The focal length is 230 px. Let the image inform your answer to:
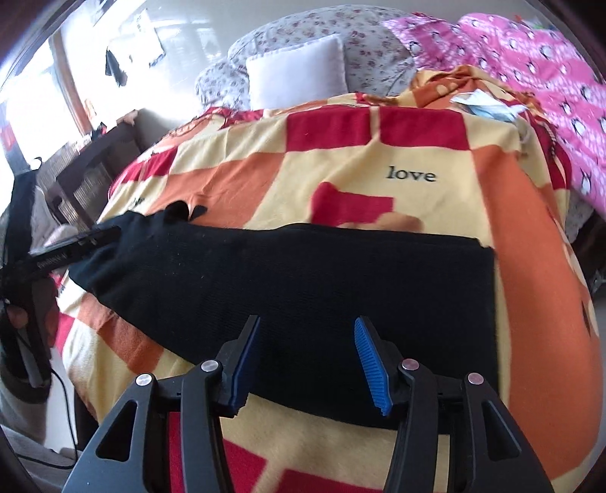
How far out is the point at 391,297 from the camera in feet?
0.431

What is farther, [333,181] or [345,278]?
[333,181]

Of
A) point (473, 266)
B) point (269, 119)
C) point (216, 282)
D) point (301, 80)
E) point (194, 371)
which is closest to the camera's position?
point (194, 371)

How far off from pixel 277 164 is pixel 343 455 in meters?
0.310

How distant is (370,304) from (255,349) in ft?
0.231

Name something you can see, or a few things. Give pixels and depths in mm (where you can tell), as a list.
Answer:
- pants (322, 288): 143 mm
- dark wooden desk (95, 163)

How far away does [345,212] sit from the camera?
7.86 inches

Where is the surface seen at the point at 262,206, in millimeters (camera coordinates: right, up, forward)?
(-48, 58, 242)

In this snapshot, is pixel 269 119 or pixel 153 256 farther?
pixel 269 119

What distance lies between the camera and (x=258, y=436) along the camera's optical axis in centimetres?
10.5

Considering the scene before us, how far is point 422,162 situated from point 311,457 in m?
0.287

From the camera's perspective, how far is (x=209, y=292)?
15.8 cm

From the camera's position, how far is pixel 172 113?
1259 millimetres

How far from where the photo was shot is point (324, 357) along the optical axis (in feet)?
0.394

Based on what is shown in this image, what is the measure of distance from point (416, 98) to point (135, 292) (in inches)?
27.57

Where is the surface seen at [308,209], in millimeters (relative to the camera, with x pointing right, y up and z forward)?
(1, 44, 200)

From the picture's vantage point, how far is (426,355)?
10.9 cm

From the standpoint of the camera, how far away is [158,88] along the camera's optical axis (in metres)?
1.092
